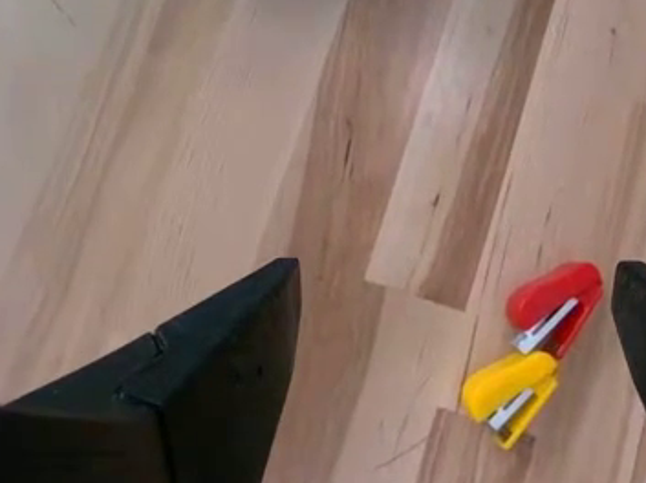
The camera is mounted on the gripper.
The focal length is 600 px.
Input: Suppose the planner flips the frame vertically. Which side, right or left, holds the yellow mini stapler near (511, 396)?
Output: right
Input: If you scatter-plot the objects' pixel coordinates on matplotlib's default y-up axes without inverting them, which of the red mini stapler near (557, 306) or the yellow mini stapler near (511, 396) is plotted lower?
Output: the red mini stapler
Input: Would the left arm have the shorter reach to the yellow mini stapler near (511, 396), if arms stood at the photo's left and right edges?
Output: no
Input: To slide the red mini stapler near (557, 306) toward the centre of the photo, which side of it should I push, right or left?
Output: right
